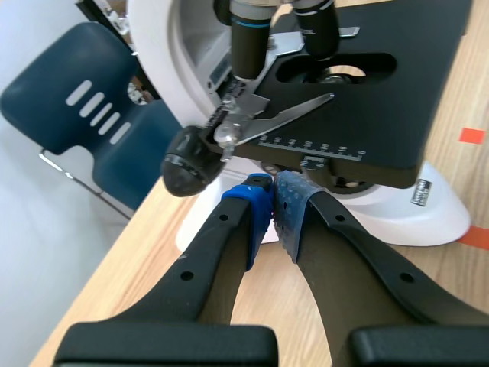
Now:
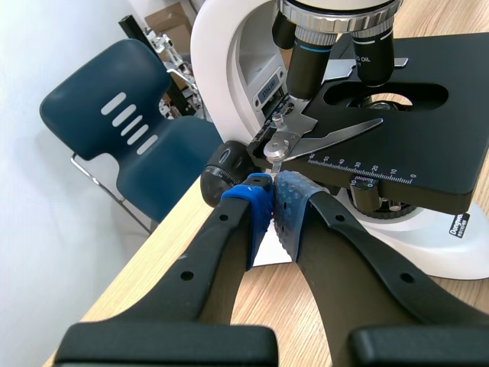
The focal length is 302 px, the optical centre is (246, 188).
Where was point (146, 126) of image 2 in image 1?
[117, 114]
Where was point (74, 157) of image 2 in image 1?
[43, 153]
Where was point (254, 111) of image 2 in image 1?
[206, 93]
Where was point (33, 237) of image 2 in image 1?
[10, 239]
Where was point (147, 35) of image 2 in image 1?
[109, 16]
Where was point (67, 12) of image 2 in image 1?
out of view
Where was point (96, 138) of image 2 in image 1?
[65, 130]
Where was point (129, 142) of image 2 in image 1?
[101, 132]
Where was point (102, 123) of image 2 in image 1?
[68, 114]
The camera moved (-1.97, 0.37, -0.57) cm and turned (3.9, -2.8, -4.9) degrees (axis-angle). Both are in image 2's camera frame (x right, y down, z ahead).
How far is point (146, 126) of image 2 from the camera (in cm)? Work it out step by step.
Match in image 1: (117, 114)
Lens distortion: small
Without the rotation = (117, 114) rotated by (-3.9, 2.8, 4.9) degrees = (142, 127)
Disparity in x = 142 - 146 = -4 px, too small to triangulate
Depth by eye ≈ 123.1 cm
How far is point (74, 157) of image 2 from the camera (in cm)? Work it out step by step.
Match in image 1: (43, 153)
Lens distortion: small
Without the rotation = (43, 153) rotated by (-3.9, 2.8, 4.9) degrees = (68, 159)
Disparity in x = 68 - 74 = -6 px, too small to triangulate
Depth by eye ≈ 104.2 cm
